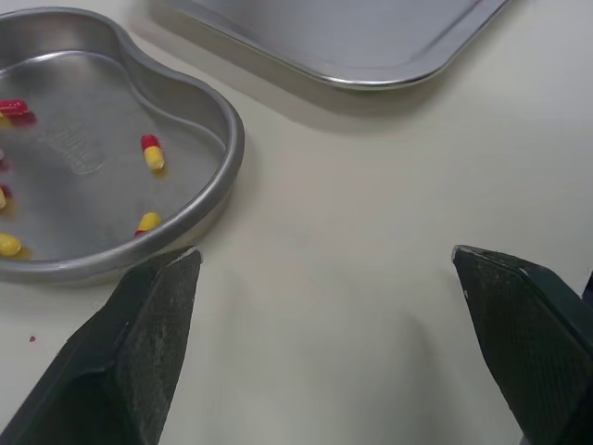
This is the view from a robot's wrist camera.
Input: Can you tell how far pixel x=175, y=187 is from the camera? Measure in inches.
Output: 6.1 inches
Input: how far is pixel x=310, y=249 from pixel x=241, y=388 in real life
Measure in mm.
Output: 53 millimetres
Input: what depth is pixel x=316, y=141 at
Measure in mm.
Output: 163 millimetres
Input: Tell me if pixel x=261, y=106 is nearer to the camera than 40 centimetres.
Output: Yes
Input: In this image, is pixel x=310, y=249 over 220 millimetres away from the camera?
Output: No
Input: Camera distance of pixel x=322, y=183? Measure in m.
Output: 0.151 metres
